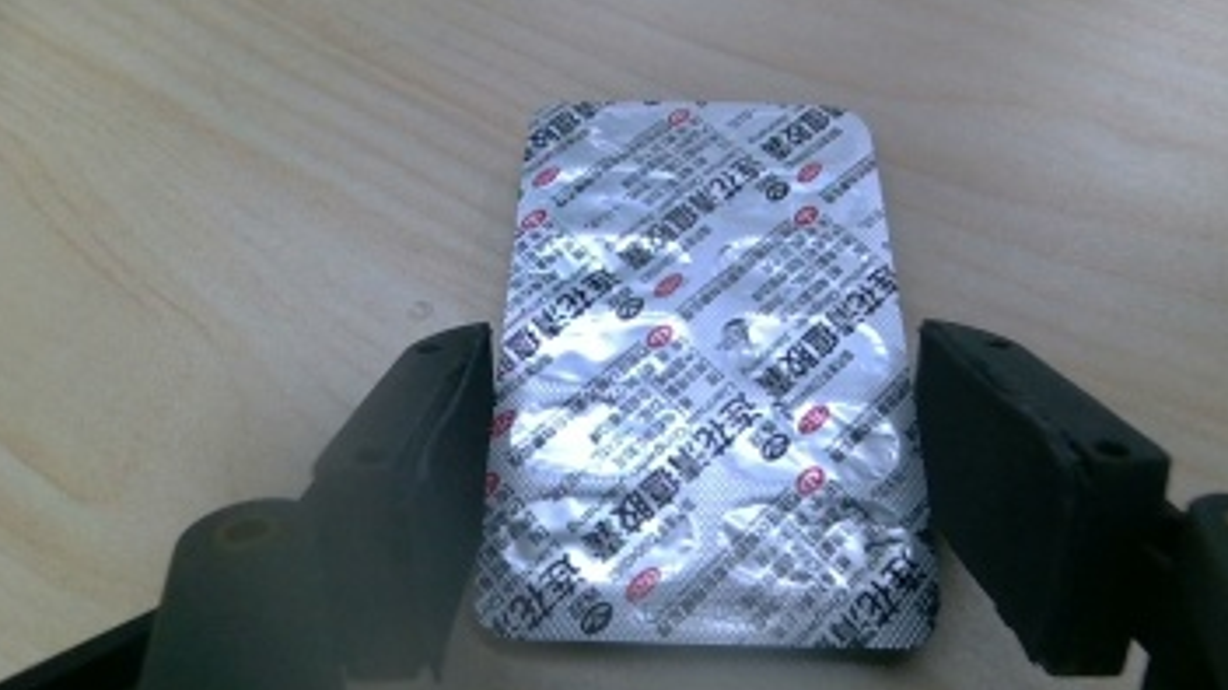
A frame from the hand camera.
the foil blister pack @ (708, 499) physical width ... 5.1 cm
